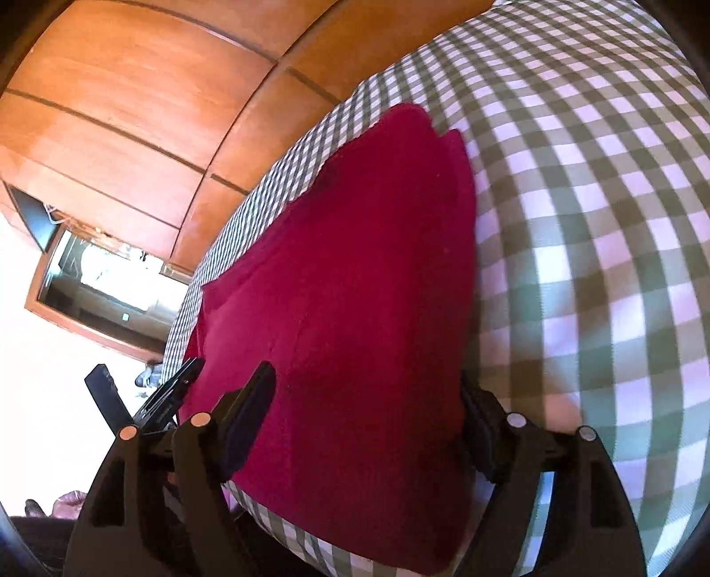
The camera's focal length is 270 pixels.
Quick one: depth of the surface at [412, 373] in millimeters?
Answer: 112 mm from the camera.
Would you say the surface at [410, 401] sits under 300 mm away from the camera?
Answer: Yes.
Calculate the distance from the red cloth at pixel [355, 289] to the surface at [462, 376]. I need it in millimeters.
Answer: ~72 mm
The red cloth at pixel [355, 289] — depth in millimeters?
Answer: It's roughly 147 mm from the lens.
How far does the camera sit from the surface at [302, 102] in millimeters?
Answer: The camera is 427 mm from the surface at [302, 102].
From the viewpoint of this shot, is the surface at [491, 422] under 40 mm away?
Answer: No.
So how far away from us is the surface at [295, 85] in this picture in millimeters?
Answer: Close to 389 mm.
